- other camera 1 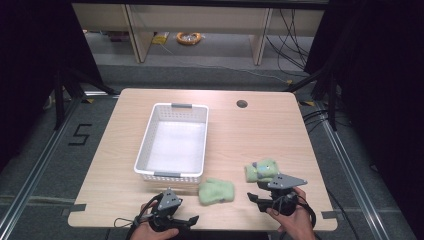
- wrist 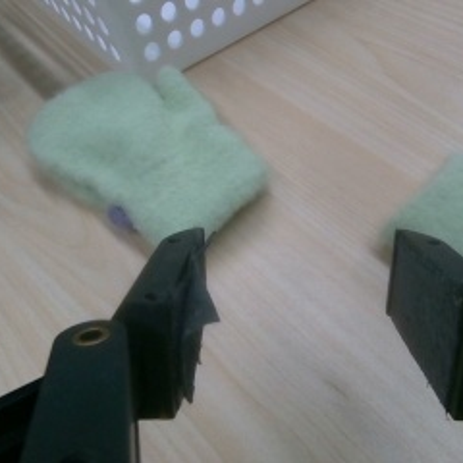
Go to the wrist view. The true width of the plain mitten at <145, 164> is 7.1 cm.
